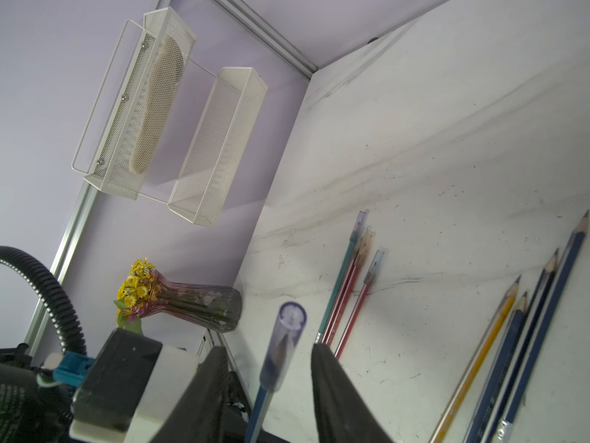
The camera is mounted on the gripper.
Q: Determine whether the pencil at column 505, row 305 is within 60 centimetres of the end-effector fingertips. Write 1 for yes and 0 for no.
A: 1
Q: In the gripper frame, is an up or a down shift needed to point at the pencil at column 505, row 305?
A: down
